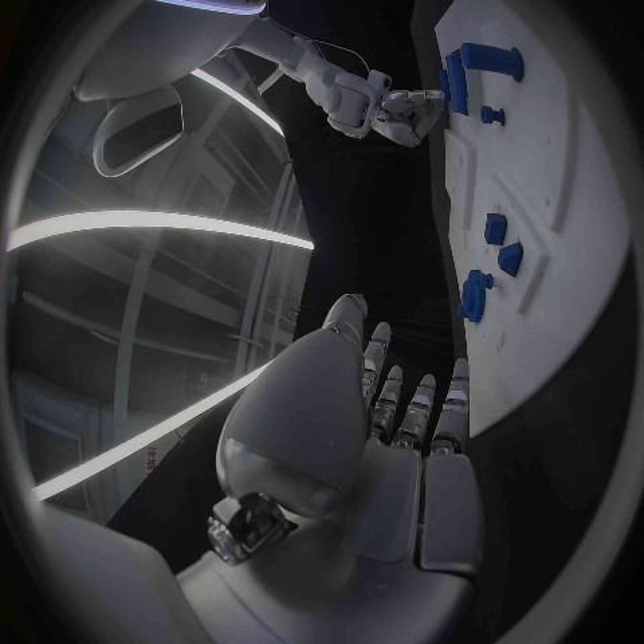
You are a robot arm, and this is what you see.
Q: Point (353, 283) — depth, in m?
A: The camera is 1.391 metres from point (353, 283).
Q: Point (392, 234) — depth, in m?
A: The camera is 1.058 metres from point (392, 234).
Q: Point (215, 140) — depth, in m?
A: The camera is 1.646 metres from point (215, 140).
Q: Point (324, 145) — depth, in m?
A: The camera is 1.061 metres from point (324, 145).
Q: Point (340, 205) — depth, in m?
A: The camera is 1.214 metres from point (340, 205).
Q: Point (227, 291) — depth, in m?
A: The camera is 2.013 metres from point (227, 291).
